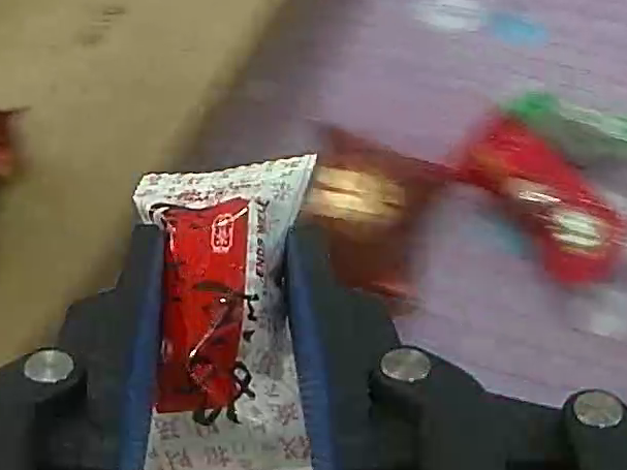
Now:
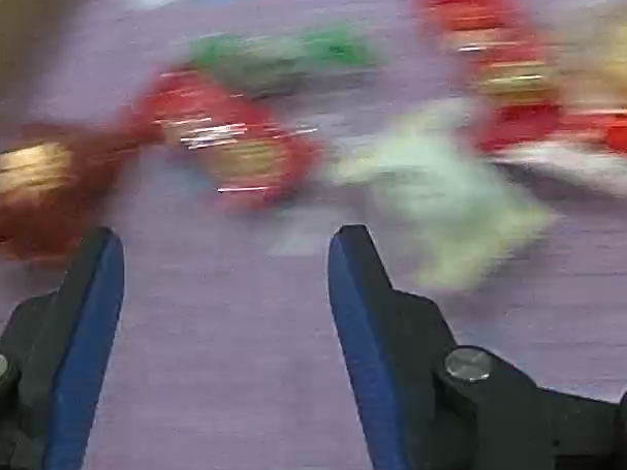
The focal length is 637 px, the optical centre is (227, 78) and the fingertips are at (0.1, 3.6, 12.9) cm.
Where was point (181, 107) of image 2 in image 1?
[512, 160]
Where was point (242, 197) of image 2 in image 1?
[571, 269]
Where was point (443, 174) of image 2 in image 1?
out of view
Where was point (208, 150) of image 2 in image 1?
[542, 213]
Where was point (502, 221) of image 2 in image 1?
out of view
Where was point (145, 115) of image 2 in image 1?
[469, 157]
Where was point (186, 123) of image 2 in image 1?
[520, 180]
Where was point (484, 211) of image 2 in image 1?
out of view
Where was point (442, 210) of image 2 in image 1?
out of view
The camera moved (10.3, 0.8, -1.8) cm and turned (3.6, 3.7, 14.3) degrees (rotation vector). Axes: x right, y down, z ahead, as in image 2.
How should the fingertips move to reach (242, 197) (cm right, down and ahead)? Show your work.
Match in image 1: (571, 269)
Lens distortion: too large to triangulate
Depth ≈ 19.0 cm
Right of the camera = (x - centre x) * depth / focal length = (242 - 227) * 19.0 / 637 = 0.4 cm
Down from the camera = (y - centre y) * depth / focal length = (197 - 78) * 19.0 / 637 = 3.5 cm
Offset = (right, down, depth) - fingertips = (0.4, 3.5, 19.0) - (0.1, 3.6, 12.9) = (0.3, -0.1, 6.1) cm
Would closing now pinch that exact spot? no
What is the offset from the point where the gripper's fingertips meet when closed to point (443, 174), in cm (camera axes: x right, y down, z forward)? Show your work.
Match in image 1: out of view, so can't triangulate
Depth ≈ 16.1 cm
Right of the camera ≈ 5.7 cm
Down from the camera ≈ 2.5 cm
Offset = (right, down, depth) - fingertips = (5.7, 2.5, 16.1) - (0.1, 3.6, 12.9) = (5.6, -1.1, 3.2) cm
Would closing now pinch that exact spot? no
